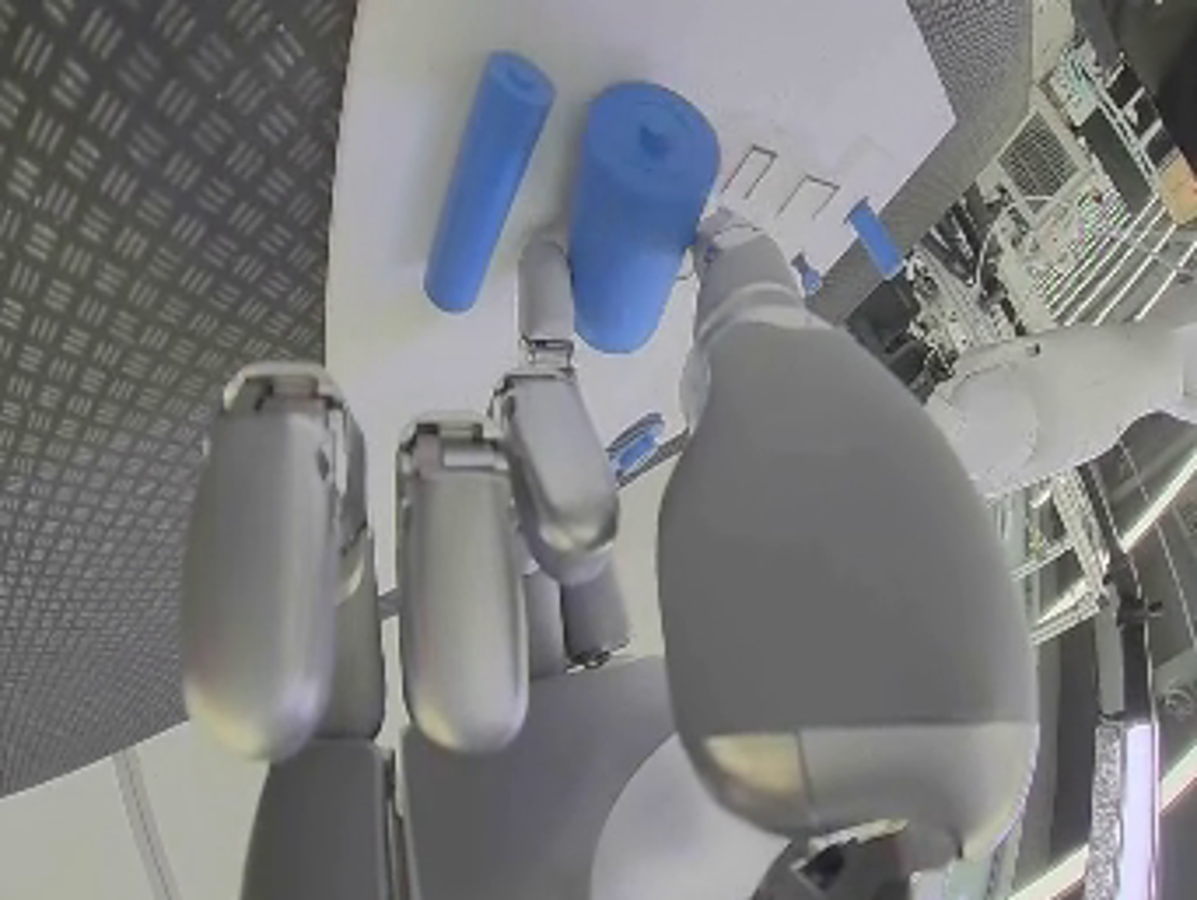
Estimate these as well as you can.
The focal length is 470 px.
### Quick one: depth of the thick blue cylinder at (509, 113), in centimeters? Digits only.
7.8

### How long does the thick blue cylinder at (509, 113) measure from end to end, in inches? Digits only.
1.9

